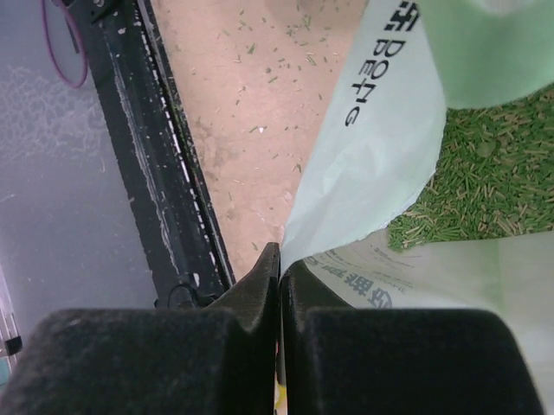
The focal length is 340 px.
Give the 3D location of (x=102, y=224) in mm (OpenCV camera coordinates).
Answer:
(-275, 19, 516)

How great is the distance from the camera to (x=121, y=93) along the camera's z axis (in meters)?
0.469

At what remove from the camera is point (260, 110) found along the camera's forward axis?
0.386 m

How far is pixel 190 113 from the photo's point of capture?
43.0 centimetres

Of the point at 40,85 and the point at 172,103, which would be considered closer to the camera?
the point at 172,103

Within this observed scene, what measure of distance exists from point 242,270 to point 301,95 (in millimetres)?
216

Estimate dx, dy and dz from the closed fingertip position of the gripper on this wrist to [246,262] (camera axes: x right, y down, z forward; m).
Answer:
(-0.043, 0.046, 0.267)

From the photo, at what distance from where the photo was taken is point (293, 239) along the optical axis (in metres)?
0.120

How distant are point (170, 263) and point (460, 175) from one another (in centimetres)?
36.5

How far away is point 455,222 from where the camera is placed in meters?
0.301

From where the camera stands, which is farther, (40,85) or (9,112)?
(9,112)

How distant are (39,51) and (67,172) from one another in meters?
0.199

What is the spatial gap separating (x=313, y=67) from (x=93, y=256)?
439 mm

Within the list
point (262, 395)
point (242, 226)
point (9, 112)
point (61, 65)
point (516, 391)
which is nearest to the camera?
point (516, 391)

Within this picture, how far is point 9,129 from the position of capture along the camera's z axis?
0.598m

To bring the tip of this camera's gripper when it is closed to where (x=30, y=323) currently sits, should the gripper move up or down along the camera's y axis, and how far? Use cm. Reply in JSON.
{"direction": "down", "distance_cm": 19.6}

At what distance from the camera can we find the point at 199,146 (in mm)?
429

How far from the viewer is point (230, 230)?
42.2 cm

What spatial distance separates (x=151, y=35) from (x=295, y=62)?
215 mm

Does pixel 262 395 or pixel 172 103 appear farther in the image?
pixel 172 103

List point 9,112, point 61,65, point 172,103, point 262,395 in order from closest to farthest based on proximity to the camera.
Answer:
point 262,395
point 172,103
point 61,65
point 9,112

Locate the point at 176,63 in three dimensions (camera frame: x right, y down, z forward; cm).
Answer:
(-13.6, -19.0, 43.1)

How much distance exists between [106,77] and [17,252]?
1.291 feet

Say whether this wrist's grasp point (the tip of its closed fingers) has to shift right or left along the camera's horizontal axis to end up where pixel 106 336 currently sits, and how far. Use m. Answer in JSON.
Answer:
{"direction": "left", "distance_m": 0.016}

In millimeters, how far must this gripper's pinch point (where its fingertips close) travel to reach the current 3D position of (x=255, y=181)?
256

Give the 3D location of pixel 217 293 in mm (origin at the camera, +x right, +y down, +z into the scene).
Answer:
(-84, 105, 438)

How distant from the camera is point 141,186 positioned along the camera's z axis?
1.543 ft
